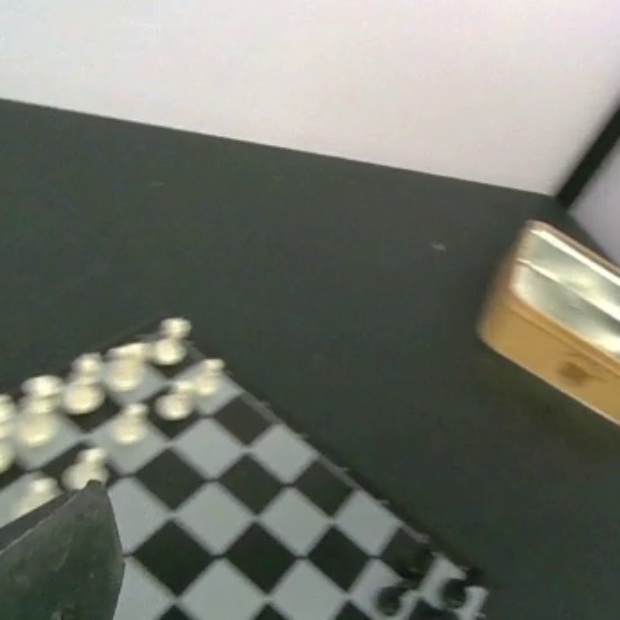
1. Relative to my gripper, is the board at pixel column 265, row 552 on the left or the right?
left
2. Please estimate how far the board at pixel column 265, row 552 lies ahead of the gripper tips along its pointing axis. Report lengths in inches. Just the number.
7.8
